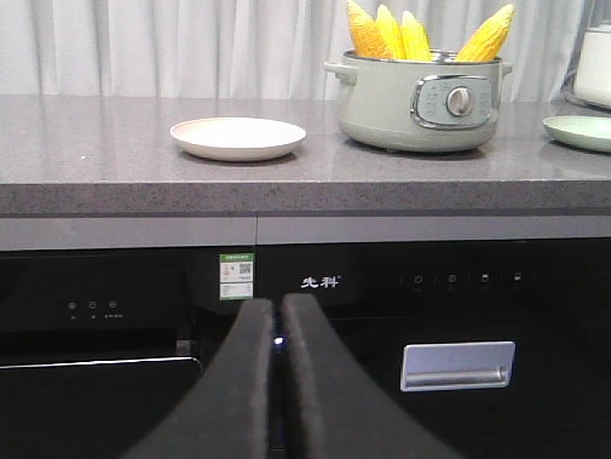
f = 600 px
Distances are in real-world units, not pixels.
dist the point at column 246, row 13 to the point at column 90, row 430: 844 millimeters
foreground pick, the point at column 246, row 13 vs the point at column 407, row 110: The point at column 407, row 110
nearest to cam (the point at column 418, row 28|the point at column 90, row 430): The point at column 90, row 430
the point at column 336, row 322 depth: 819 millimeters
